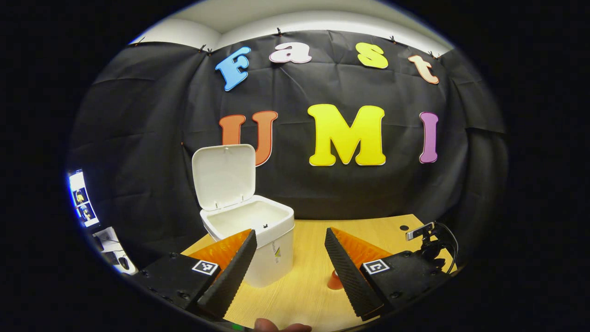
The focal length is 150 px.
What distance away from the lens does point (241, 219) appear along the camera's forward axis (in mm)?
422

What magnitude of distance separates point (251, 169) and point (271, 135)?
27.0cm

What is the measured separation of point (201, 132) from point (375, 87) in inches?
37.32

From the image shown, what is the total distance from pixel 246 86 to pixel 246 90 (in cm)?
3.0

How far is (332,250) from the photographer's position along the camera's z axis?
4.28 inches

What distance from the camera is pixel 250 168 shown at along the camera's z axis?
44.3 centimetres

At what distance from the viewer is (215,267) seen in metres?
0.059

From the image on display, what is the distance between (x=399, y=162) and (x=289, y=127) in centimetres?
53.8

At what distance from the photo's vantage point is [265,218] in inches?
17.93

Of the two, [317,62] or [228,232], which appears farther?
[317,62]

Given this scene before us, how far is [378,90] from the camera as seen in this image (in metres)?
0.542

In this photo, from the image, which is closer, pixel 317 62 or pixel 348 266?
pixel 348 266

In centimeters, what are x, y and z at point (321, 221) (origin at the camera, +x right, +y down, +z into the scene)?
(13.8, 32.4, 70.6)

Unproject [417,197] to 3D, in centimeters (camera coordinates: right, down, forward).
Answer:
(64.9, 17.9, 57.2)

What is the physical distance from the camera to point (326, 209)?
0.682m

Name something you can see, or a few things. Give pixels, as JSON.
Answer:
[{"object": "monitor", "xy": [81, 198]}, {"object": "stand", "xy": [423, 235]}, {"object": "white desktop bin", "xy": [258, 231]}]

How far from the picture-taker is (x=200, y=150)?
0.991ft

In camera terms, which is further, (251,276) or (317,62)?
(317,62)
